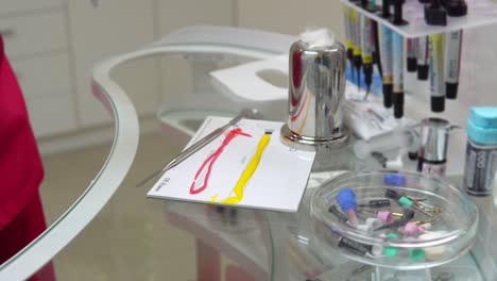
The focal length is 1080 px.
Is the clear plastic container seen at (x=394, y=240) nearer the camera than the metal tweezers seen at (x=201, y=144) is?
Yep.
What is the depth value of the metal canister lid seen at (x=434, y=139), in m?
0.706 m.
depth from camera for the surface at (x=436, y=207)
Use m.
0.655 m.
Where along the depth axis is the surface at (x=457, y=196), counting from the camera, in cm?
66.0 cm.
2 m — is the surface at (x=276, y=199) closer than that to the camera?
Yep.
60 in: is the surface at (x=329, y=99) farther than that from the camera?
Nope.
